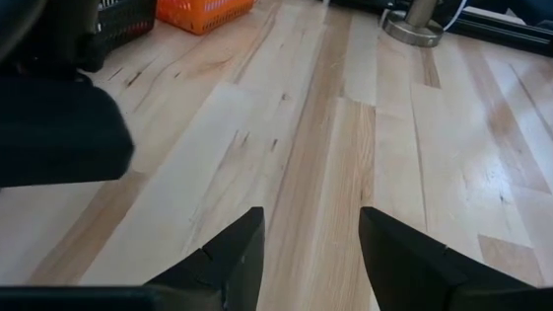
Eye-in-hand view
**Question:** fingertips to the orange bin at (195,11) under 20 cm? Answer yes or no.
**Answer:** No.

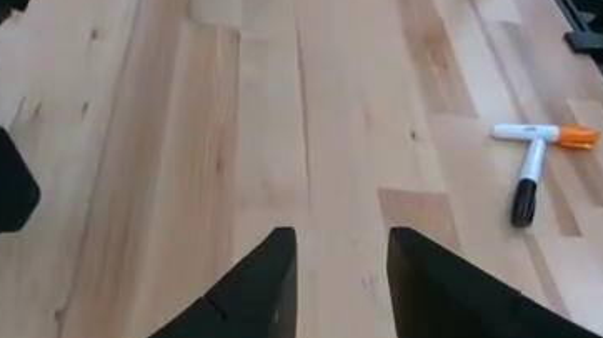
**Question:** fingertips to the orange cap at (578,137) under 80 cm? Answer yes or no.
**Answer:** Yes.

